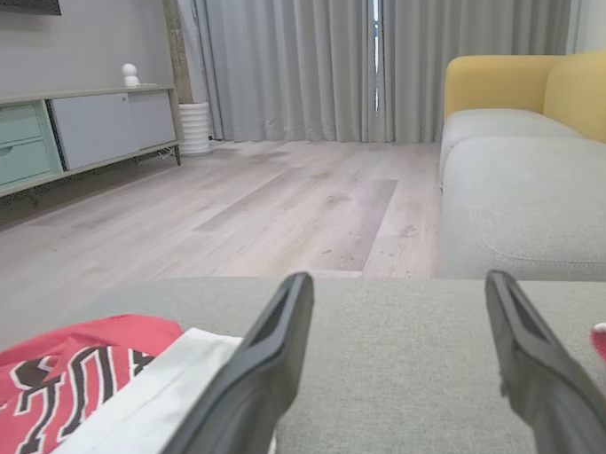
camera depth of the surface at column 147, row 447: 0.20 m.
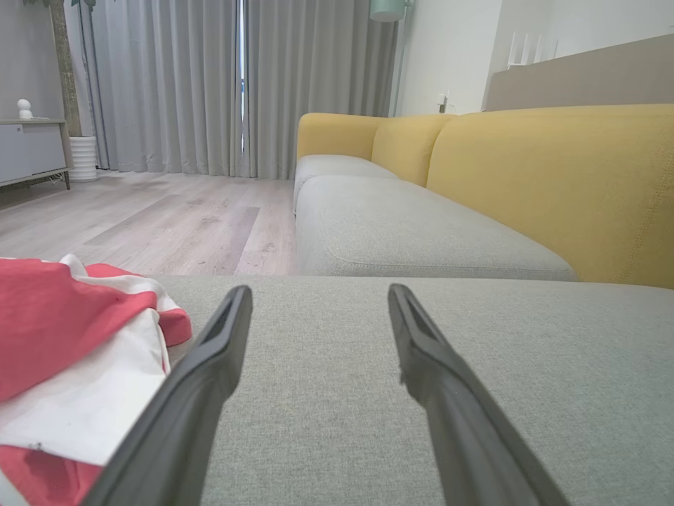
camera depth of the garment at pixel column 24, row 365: 0.16 m.
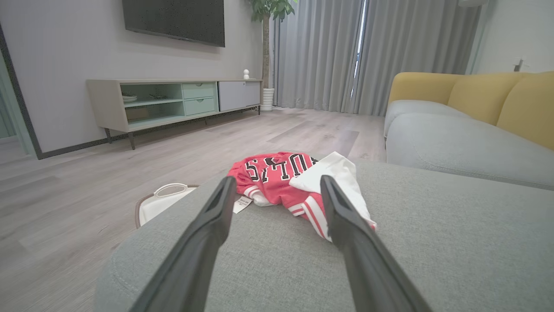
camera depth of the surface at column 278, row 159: 0.39 m.
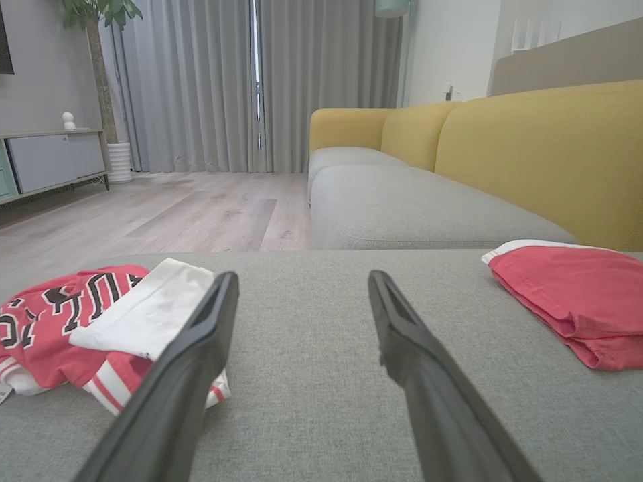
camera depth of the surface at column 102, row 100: 2.80 m.
